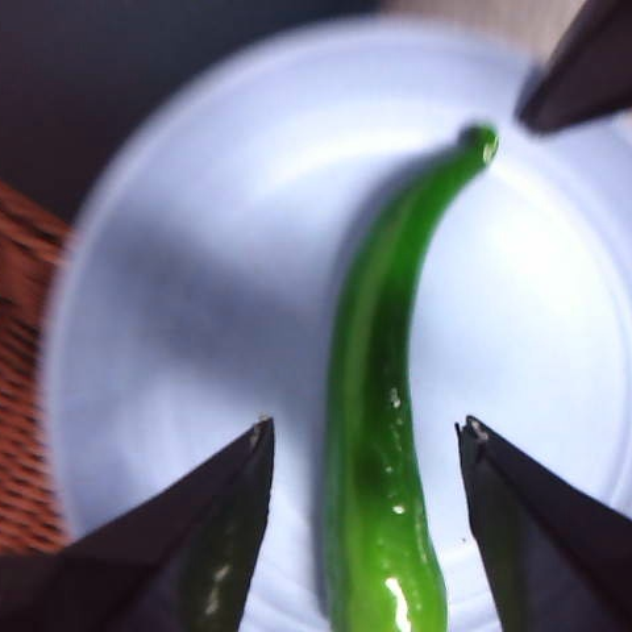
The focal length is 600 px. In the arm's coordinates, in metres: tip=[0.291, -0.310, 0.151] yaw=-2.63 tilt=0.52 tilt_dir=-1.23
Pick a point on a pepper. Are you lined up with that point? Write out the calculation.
Pepper: pixel (381, 565)
Spot straight below the gripper: (341, 422)
Offset right in the picture ≈ 0.010 m
Offset up in the picture ≈ -0.044 m
Picture right, in the arm's axes = (cos(yaw), sin(yaw)) = (cos(-2.63), sin(-2.63)) = (-0.872, -0.490)
Picture up, in the arm's axes = (-sin(yaw), cos(yaw)) = (0.490, -0.872)
Move = offset right × picture right + offset up × picture up = 0.010 × (-0.872, -0.490) + (-0.044) × (0.490, -0.872) = (-0.030, 0.033) m
Target = tip + move = (0.291, -0.310) + (-0.030, 0.033) = (0.261, -0.277) m
Length of the move = √((-0.030)² + 0.033²) = 0.045 m
Lined up (within 0.02 m)? 0.045 ≥ 0.02, so no
